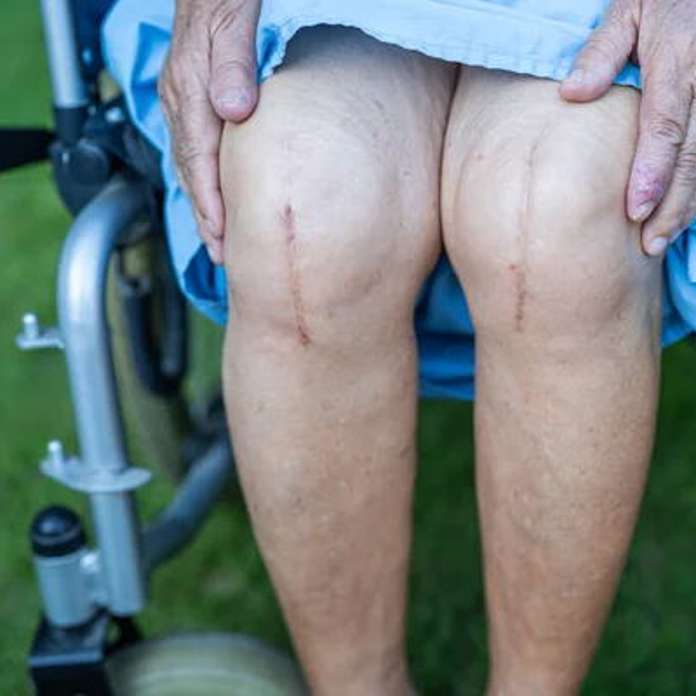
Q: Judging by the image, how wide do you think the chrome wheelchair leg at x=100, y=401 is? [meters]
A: 0.027 m.
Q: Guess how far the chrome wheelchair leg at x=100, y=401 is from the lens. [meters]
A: 1.140 m.
